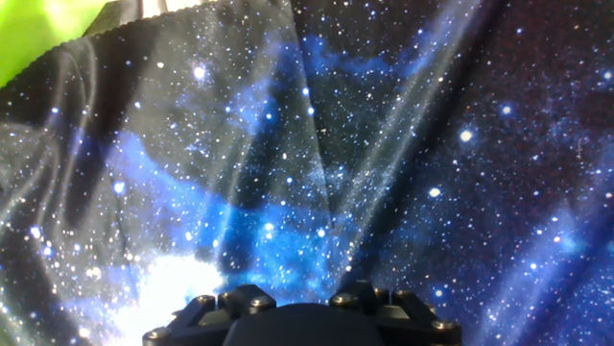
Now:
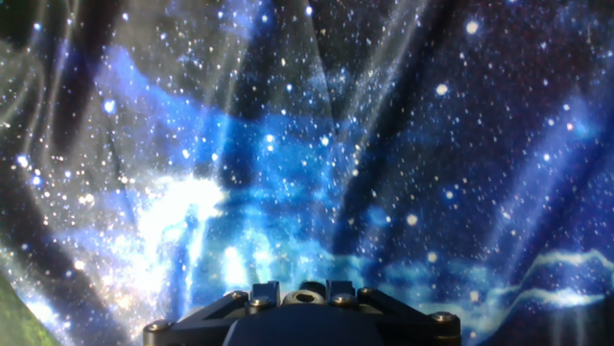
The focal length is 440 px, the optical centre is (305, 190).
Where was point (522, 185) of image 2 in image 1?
[508, 289]
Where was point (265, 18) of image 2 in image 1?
[269, 116]
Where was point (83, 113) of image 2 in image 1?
[94, 192]
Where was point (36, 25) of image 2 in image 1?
[54, 109]
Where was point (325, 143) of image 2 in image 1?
[321, 235]
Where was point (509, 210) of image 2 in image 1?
[495, 312]
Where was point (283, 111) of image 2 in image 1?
[282, 202]
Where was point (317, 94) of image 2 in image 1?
[315, 188]
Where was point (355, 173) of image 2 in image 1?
[348, 268]
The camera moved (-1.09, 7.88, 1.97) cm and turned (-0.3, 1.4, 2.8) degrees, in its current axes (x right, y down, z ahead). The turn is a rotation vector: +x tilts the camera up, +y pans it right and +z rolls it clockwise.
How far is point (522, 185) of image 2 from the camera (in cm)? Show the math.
In image 1: (508, 289)
Lens distortion: small
Corrected for the turn = (508, 289) rotated by (0.3, -1.4, -2.8) degrees = (499, 276)
Disparity in y = 276 - 185 = 91 px
Pixels from centre = 276 - 190 = 86 px
Depth = (focal length * move down - pixels from centre * move ahead) / disparity = (440 * 7.88 - 86 * 1.97) / 91 = (3467.2 - 169.42) / 91 = 3297.78 / 91 = 36.2 cm
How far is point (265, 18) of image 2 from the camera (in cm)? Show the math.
In image 1: (269, 116)
Lens distortion: small
Corrected for the turn = (269, 116) rotated by (0.3, -1.4, -2.8) degrees = (254, 116)
Disparity in y = 116 - 18 = 98 px
Pixels from centre = 116 - 190 = -74 px
Depth = (focal length * move down - pixels from centre * move ahead) / disparity = (440 * 7.88 - (-74) * 1.97) / 98 = (3467.2 - (-145.78)) / 98 = 3612.98 / 98 = 36.9 cm
